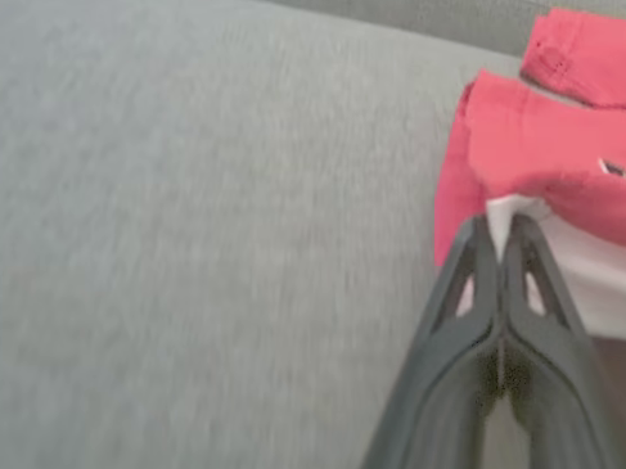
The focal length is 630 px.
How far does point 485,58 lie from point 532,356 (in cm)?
23.3

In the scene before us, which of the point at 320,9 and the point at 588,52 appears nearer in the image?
the point at 588,52

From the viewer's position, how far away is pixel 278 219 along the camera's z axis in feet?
0.573

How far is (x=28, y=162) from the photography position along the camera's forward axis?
182 mm

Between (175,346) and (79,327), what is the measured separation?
0.064 ft

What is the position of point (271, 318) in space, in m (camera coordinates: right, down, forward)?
(-0.008, 0.019, 0.152)

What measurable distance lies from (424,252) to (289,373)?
0.165 feet

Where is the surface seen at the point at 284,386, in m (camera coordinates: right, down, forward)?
(-0.005, 0.032, 0.141)

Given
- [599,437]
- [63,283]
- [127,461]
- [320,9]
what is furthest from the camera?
[320,9]

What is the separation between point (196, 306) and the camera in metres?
0.153

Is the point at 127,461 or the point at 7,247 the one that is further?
the point at 7,247

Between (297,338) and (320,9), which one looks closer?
(297,338)

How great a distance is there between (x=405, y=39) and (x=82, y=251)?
0.168m

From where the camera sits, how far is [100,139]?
0.626 ft

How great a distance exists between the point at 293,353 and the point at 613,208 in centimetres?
7.6

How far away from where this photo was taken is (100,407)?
0.136m

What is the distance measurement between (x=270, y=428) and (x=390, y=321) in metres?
0.037

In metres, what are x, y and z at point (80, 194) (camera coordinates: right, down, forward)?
(-0.055, -0.010, 0.175)

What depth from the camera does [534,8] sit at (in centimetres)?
41.4

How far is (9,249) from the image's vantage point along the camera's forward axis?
161 millimetres

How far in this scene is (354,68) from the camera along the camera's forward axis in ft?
0.790

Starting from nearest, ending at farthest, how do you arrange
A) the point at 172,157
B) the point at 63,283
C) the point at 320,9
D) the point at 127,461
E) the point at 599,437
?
the point at 599,437 → the point at 127,461 → the point at 63,283 → the point at 172,157 → the point at 320,9

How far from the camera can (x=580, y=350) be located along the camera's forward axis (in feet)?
0.237
